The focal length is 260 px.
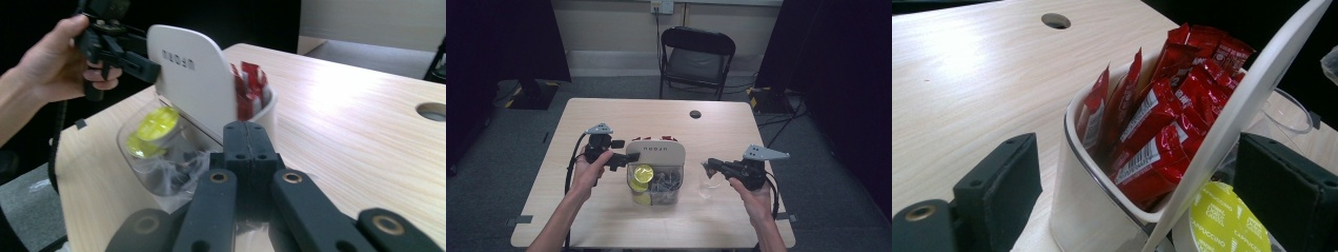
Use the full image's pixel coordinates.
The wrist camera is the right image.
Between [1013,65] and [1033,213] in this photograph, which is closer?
[1033,213]

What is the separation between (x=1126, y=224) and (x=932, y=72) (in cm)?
29.6

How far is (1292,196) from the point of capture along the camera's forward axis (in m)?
0.069

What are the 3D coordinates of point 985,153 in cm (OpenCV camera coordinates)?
(-12.5, 2.7, 24.2)

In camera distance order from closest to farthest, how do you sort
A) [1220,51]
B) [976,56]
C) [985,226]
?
[985,226] < [1220,51] < [976,56]

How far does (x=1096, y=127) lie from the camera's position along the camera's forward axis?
0.412ft

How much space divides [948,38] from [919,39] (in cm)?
3.2

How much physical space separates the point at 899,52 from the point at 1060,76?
18.6 centimetres

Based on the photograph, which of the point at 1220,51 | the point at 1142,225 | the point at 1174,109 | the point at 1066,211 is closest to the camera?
the point at 1142,225

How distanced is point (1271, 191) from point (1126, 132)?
0.081 meters

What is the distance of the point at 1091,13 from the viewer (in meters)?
0.478

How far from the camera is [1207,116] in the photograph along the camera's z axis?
0.128 meters

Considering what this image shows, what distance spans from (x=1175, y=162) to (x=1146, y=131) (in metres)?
0.030

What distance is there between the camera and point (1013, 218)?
0.074 metres

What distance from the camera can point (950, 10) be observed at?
366 mm

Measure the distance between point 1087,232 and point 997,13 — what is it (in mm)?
381

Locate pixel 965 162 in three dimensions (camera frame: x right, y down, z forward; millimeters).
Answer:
(-139, 33, 232)

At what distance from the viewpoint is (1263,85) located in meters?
0.062

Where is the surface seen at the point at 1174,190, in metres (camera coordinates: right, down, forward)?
(0.026, 0.029, 0.114)

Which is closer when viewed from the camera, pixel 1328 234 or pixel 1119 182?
pixel 1328 234

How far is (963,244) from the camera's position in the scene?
60 millimetres

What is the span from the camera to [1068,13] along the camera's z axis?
455mm

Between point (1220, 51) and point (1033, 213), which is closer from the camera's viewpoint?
point (1220, 51)
